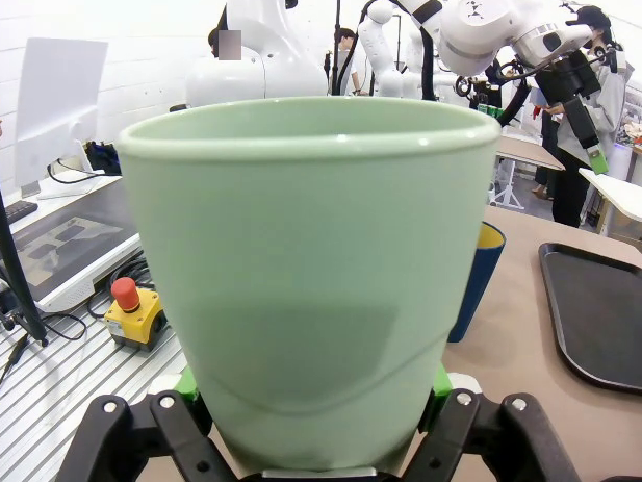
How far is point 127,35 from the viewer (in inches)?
86.88

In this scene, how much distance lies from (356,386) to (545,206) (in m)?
4.05

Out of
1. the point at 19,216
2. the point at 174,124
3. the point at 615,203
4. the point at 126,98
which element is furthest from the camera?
the point at 126,98

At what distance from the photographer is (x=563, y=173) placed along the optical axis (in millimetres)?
1601

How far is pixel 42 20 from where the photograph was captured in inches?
61.09

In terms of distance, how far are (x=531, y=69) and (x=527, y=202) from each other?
3.53 m

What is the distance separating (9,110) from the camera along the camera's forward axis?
159.2 centimetres

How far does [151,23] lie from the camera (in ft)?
7.73

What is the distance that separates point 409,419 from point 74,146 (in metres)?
1.22

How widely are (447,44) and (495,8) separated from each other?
0.10 m

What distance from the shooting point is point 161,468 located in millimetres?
228

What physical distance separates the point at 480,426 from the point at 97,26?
9.401ft

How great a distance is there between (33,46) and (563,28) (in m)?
1.00

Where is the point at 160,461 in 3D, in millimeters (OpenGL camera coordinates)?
(-122, -167, -234)

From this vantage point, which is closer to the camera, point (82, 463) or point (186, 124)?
point (82, 463)

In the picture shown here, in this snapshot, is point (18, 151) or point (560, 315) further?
point (18, 151)

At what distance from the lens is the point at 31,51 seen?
58.2 cm

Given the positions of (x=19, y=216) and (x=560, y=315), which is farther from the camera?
(x=19, y=216)

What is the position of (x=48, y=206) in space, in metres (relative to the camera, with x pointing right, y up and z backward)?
(-0.751, 0.098, -0.844)

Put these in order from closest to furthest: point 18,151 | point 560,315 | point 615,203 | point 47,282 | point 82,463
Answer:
1. point 82,463
2. point 560,315
3. point 47,282
4. point 18,151
5. point 615,203

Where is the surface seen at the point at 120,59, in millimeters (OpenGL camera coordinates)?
(-1448, 1316, -2232)

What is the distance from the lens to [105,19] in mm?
1979

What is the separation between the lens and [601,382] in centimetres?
29.1
